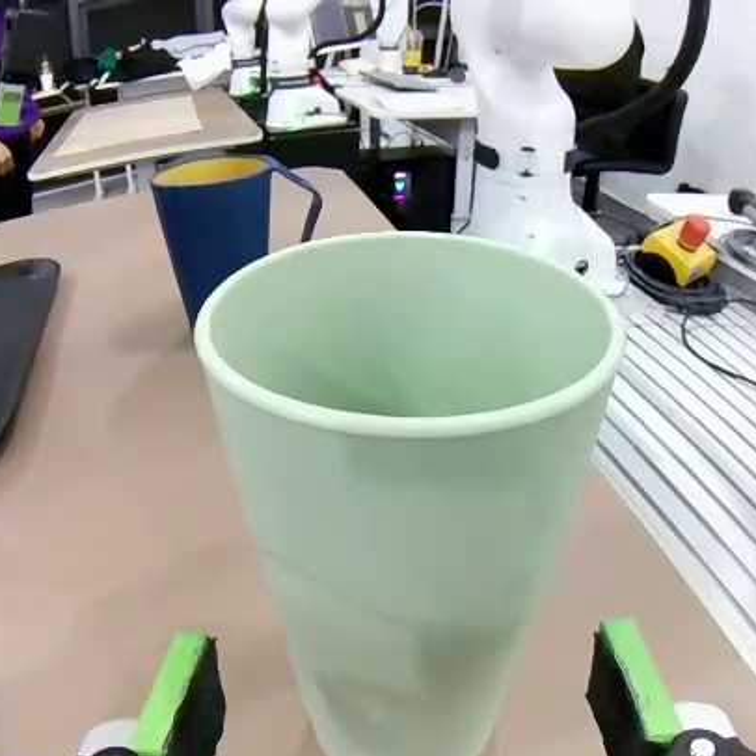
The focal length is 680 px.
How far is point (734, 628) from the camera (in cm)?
42.7
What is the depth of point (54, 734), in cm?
21.7
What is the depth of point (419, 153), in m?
2.475
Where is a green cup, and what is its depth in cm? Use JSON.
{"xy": [412, 382], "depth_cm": 18.3}
